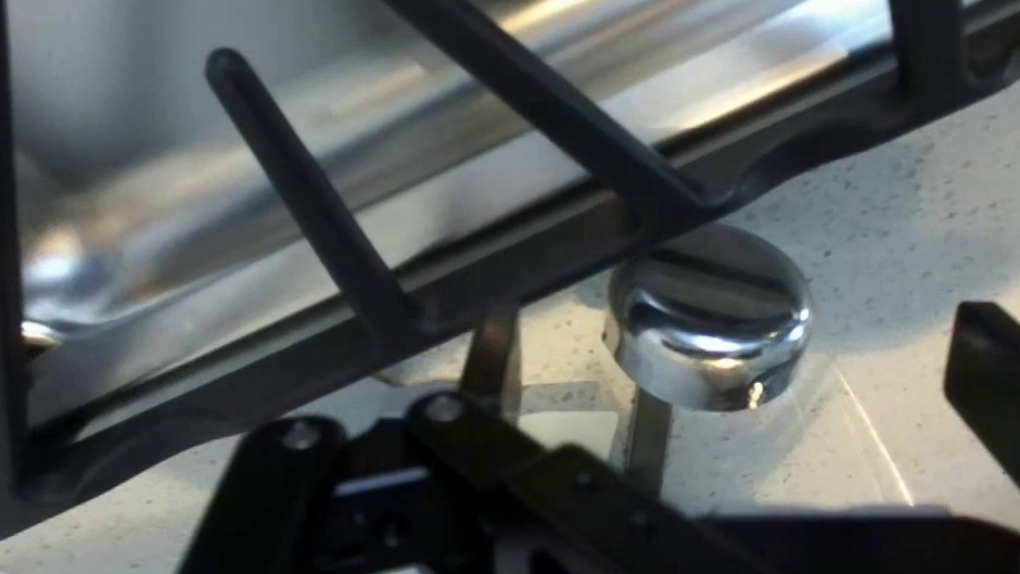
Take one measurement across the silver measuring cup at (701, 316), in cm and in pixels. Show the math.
Real span ≈ 5.3 cm
Opposite edges: (607, 309), (810, 325)
Apparent span = sqrt((810 - 607)^2 + (325 - 309)^2) = 204 px
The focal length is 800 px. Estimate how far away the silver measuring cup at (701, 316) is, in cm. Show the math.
Distance = focal length * real span / apparent span = 800 * 5.3 / 204 = 20.8 cm
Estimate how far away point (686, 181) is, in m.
0.176
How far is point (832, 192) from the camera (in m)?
0.242
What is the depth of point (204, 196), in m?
0.210
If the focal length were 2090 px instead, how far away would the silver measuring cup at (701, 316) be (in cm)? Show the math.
Distance = focal length * real span / apparent span = 2090 * 5.3 / 204 = 54.3 cm
